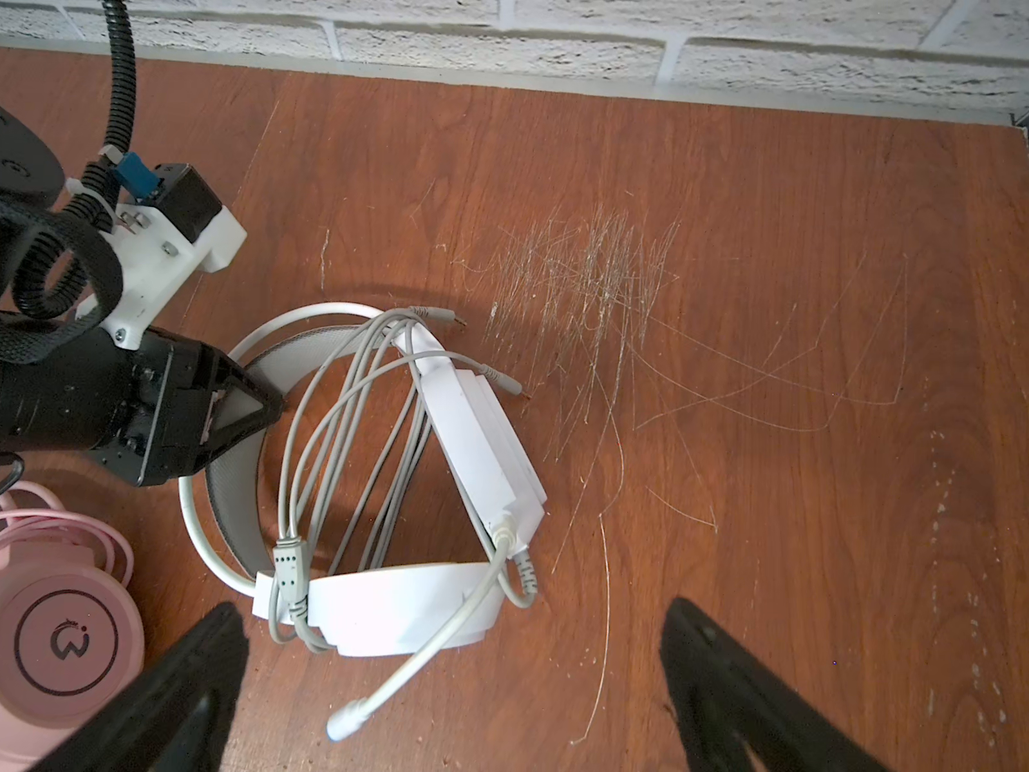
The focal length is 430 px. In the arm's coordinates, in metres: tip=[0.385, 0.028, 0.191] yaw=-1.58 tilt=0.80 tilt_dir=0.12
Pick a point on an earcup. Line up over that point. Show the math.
Earcup: at (413, 616)
Spot straight below the gripper: (472, 584)
Offset right in the image ≈ -0.025 m
Offset up in the image ≈ -0.012 m
Image right, in the arm's axes = (cos(yaw), sin(yaw)) = (cos(-1.58), sin(-1.58)) = (-0.009, -1.000)
Image up, in the arm's axes = (-sin(yaw), cos(yaw)) = (1.000, -0.009)
Move = offset right * image right + offset up * image up = -0.025 * (-0.009, -1.000) + (-0.012) * (1.000, -0.009) = (-0.012, 0.025) m
Target = tip + move = (0.385, 0.028) + (-0.012, 0.025) = (0.373, 0.053) m
Length of the move = sqrt((-0.012)^2 + 0.025^2) = 0.028 m
Lined up before moving (within 0.02 m)? 0.028 >= 0.02, so no
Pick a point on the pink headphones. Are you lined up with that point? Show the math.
Pink headphones: at (26, 643)
Spot straight below the gripper: (472, 584)
Offset right in the image ≈ -0.224 m
Offset up in the image ≈ -0.029 m
Image right, in the arm's axes = (cos(yaw), sin(yaw)) = (cos(-1.58), sin(-1.58)) = (-0.009, -1.000)
Image up, in the arm's axes = (-sin(yaw), cos(yaw)) = (1.000, -0.009)
Move = offset right * image right + offset up * image up = -0.224 * (-0.009, -1.000) + (-0.029) * (1.000, -0.009) = (-0.027, 0.224) m
Target = tip + move = (0.385, 0.028) + (-0.027, 0.224) = (0.358, 0.252) m
Length of the move = sqrt((-0.027)^2 + 0.224^2) = 0.226 m
Lined up (within 0.02 m)? 0.226 >= 0.02, so no
